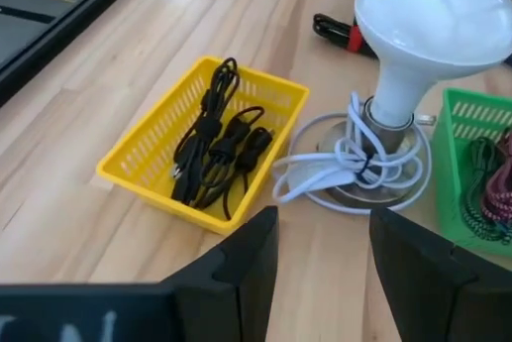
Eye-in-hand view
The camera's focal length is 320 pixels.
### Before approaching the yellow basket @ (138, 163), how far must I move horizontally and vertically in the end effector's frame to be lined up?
left 140 millimetres, down 30 millimetres

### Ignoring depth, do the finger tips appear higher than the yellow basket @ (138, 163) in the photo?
no

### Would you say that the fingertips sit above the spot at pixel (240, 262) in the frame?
yes

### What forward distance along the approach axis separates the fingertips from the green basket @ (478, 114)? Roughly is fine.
approx. 226 millimetres

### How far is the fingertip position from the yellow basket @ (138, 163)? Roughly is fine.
approx. 204 millimetres

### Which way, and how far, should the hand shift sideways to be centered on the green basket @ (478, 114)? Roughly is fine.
right 172 millimetres

